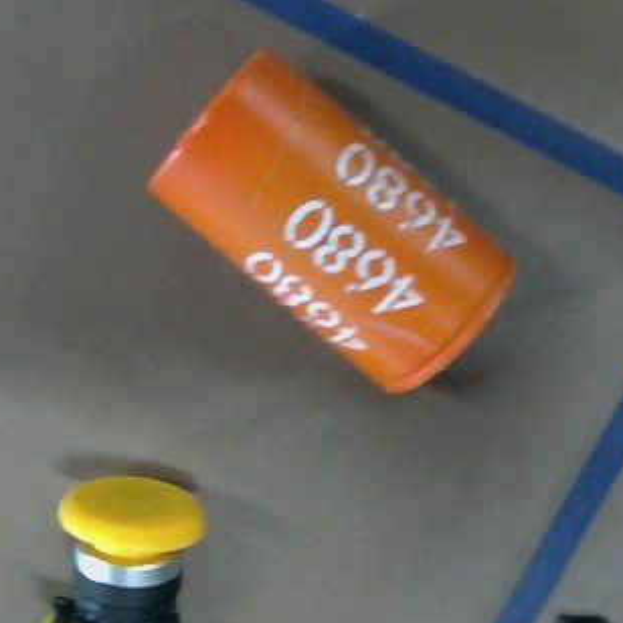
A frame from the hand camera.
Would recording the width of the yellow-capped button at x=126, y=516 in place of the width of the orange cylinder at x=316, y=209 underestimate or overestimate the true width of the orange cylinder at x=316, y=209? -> underestimate
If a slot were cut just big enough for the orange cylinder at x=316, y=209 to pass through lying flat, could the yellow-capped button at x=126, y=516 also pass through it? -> yes
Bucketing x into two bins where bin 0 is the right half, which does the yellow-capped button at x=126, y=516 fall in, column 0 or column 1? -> column 1
